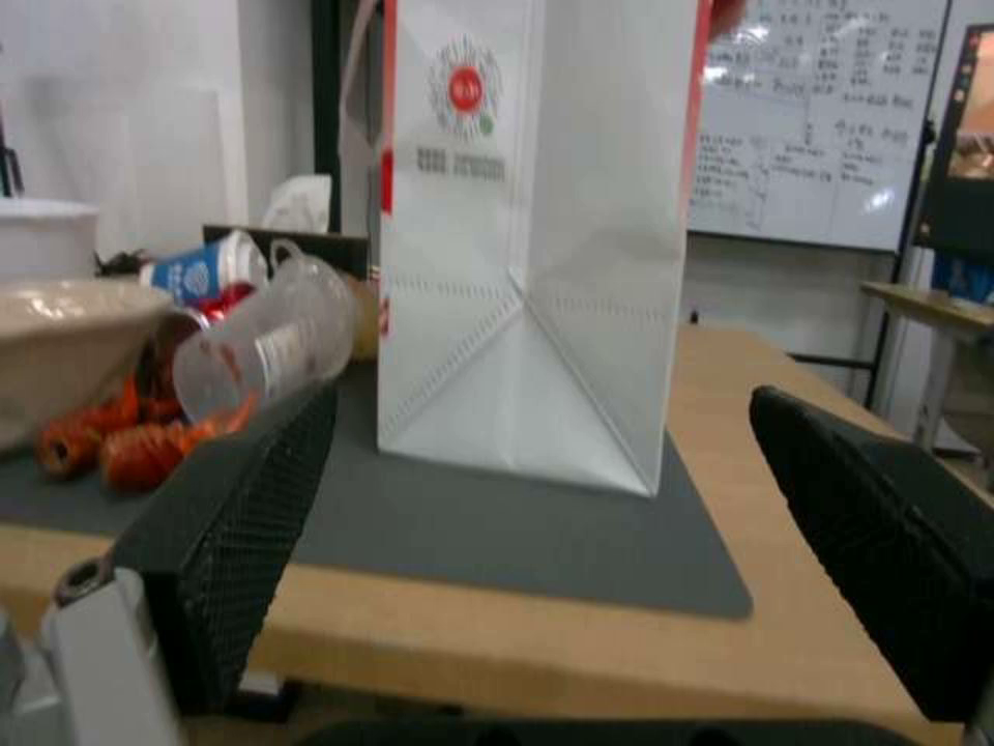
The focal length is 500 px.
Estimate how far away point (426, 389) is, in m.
0.334
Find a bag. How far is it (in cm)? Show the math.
Position in the image: (536, 148)
Edge pixels: (381, 226), (683, 248)
Apparent span = √((683 - 381)² + (248 - 226)²) = 303 px
True span ≈ 18.5 cm
Depth = focal length · true span / apparent span = 500 · 18.5 / 303 = 30.5 cm
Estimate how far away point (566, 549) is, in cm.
25.8
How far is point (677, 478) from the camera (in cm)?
33.0
